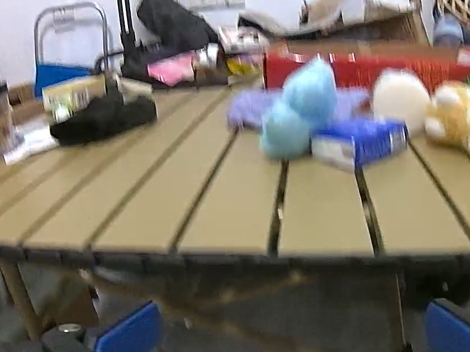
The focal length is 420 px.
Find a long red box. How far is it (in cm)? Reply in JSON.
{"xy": [384, 62], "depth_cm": 50.5}
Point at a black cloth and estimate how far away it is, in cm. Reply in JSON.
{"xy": [104, 120], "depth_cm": 44.7}
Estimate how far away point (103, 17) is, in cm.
118.3
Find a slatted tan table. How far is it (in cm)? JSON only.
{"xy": [325, 212], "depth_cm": 27.7}
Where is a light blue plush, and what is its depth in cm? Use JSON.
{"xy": [300, 114], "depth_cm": 34.5}
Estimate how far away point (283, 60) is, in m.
0.52
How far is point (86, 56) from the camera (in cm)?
125.4
